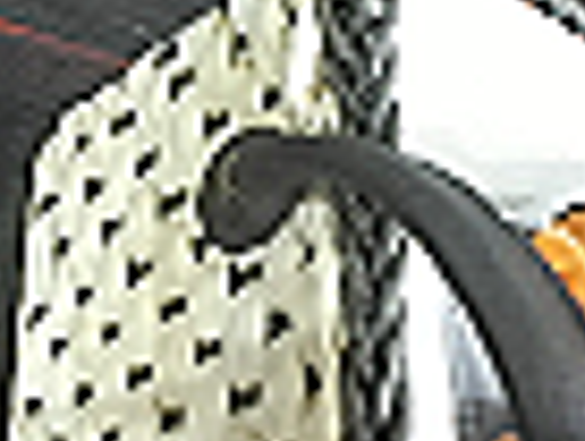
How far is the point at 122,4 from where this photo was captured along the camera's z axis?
104.4cm

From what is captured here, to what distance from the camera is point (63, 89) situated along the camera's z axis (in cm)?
98.0

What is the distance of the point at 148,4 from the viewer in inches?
41.98

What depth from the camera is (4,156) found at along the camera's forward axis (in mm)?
924

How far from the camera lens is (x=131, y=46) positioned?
3.428ft

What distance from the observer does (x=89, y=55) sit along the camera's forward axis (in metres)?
1.004

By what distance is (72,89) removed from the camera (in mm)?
985

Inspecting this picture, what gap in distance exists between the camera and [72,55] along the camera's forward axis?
3.252ft
